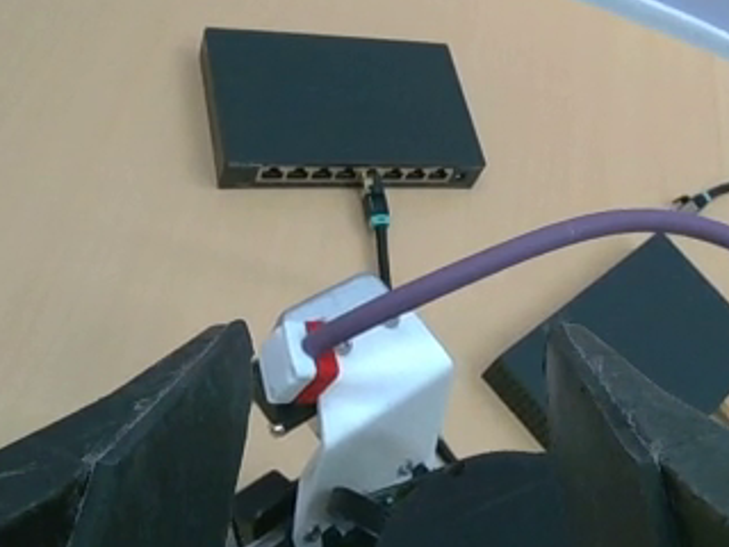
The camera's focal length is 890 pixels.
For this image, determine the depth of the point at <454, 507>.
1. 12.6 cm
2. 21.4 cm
2
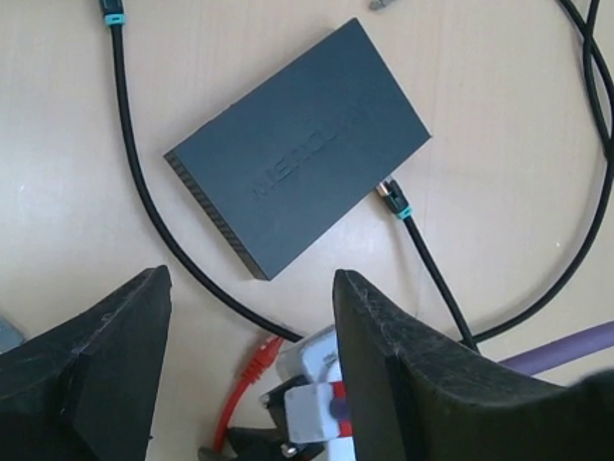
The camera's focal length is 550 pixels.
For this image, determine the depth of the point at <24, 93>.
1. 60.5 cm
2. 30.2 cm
2
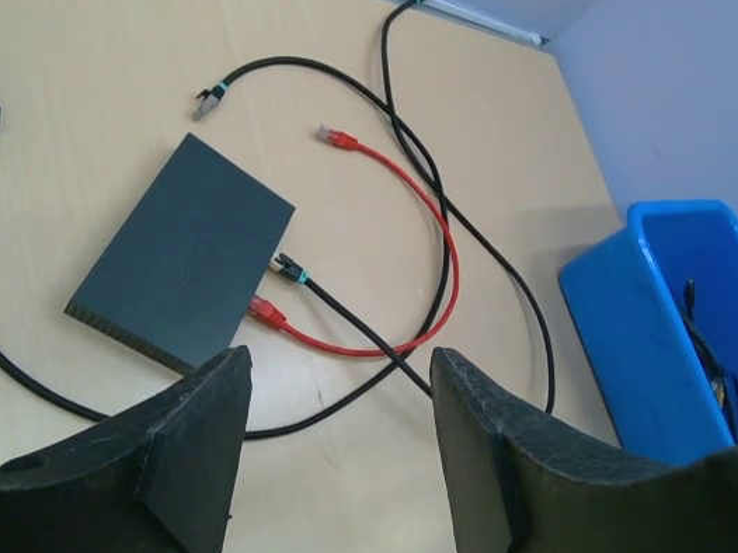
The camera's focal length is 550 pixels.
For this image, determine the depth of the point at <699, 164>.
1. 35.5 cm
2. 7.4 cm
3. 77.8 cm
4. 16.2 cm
3
